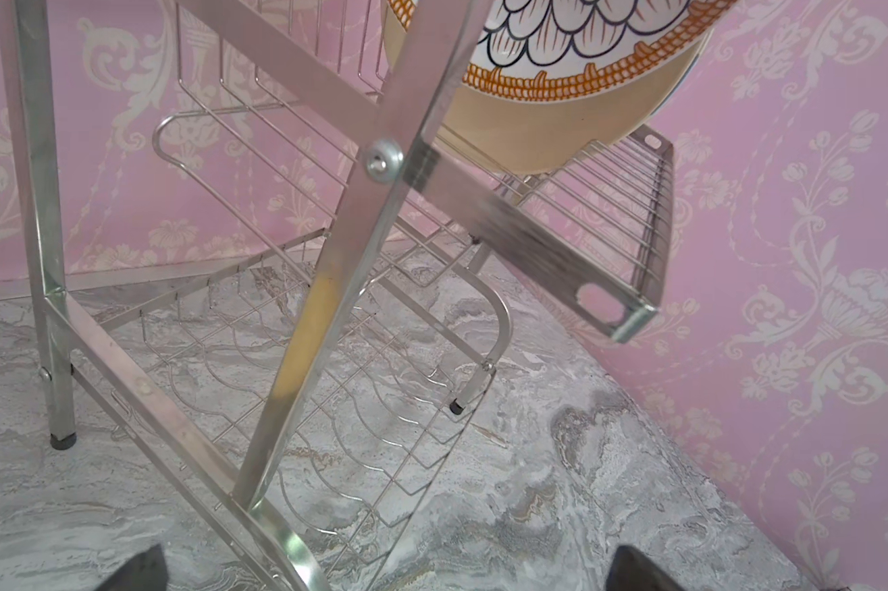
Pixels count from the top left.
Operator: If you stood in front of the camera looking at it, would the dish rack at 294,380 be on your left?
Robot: no
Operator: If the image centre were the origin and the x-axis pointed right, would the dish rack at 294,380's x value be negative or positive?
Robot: negative
